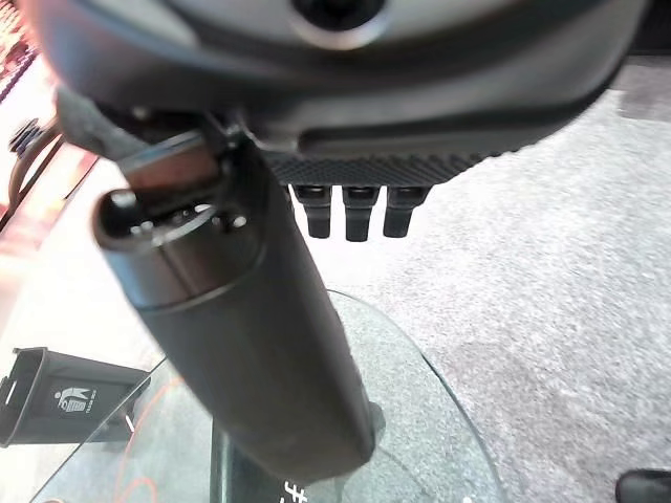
How far away from the viewer does the spot at (130, 278) sit? Answer in cm. Just the number.
=> 6
Can you tell how far the spot at (251, 374) is from the camera? Answer in cm. Just the number.
=> 7
Based on this photo, what's the distance between the spot at (300, 421) and the spot at (259, 324)? Answer in cm. Just the number.
=> 3
I'm wondering how far the spot at (339, 350) is from the spot at (286, 359). Answer in cm. Just the number.
=> 2
